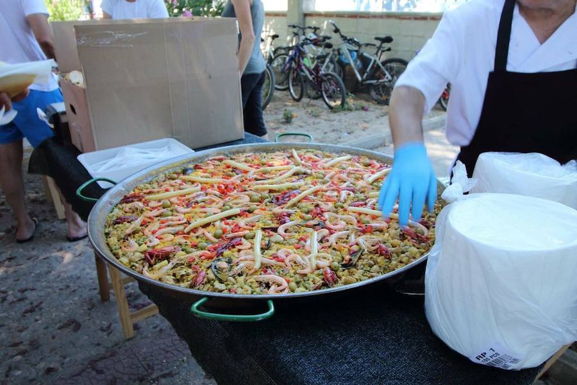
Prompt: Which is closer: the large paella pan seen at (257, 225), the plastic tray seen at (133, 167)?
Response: large paella pan

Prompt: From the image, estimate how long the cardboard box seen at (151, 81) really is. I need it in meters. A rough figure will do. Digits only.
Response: 0.67

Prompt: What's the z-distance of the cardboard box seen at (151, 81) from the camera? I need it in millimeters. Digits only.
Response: 1996

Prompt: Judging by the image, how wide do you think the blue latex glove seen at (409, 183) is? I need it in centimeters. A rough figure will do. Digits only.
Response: 12

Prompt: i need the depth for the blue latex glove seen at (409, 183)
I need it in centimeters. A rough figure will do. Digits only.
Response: 125

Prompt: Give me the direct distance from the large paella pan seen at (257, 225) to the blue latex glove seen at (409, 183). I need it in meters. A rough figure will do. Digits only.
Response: 0.45

